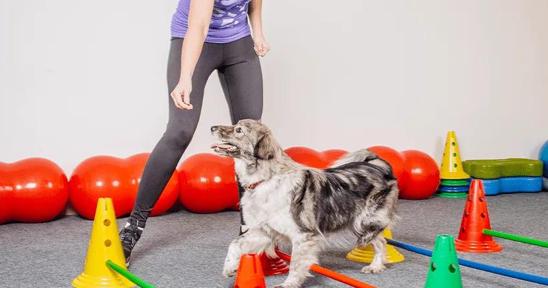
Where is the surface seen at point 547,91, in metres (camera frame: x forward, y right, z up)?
(6.39, 2.67, 0.52)

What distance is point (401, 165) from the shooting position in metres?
5.06

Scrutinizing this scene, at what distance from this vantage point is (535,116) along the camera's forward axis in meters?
6.36

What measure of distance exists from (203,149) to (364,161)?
2004 millimetres

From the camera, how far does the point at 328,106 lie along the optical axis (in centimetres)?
544

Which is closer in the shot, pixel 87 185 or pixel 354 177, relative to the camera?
pixel 354 177

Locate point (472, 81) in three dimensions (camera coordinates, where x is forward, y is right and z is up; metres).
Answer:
(6.06, 1.83, 0.58)

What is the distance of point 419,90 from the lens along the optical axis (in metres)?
5.82

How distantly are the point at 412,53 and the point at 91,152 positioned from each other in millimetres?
2842

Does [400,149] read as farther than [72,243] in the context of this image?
Yes

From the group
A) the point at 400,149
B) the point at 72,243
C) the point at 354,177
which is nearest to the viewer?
the point at 354,177

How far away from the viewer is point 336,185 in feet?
9.56

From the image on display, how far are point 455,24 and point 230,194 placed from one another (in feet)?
9.13

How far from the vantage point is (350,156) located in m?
3.43

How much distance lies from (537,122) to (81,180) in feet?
14.3

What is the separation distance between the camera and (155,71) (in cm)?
483

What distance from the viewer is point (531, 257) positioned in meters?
3.21

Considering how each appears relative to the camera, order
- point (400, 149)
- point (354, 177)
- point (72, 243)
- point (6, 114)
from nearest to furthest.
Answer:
point (354, 177), point (72, 243), point (6, 114), point (400, 149)

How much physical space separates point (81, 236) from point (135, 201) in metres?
0.93

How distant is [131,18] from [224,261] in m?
2.31

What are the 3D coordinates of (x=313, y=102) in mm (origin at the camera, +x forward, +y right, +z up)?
(5367, 317, 332)

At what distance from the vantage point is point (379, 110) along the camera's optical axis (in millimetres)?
5676

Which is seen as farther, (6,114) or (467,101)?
(467,101)
